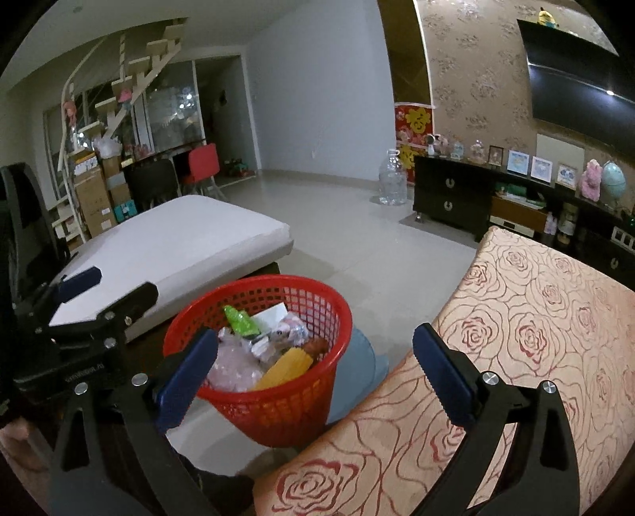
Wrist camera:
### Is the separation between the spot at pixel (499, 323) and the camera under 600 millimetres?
Yes

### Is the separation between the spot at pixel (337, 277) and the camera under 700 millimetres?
No

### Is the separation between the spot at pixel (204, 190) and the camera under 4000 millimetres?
Yes

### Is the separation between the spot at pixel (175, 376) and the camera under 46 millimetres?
No

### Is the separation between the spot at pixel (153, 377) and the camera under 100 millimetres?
Yes

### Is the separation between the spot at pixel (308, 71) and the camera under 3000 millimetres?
Yes

